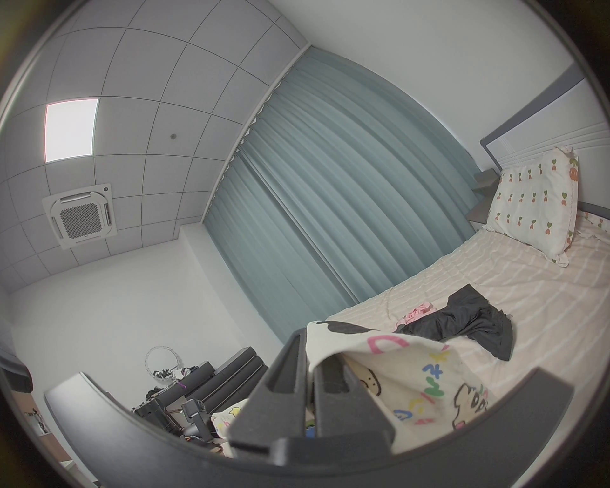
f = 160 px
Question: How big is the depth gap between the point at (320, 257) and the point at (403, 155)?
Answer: 0.63 metres.

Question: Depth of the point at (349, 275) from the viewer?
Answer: 1.66 metres.

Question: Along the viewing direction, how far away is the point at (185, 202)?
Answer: 2.25 metres.

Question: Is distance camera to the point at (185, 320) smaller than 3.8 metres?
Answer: Yes.

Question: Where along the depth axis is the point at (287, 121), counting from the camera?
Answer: 1.60 metres.

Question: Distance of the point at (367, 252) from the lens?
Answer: 1.52 metres.

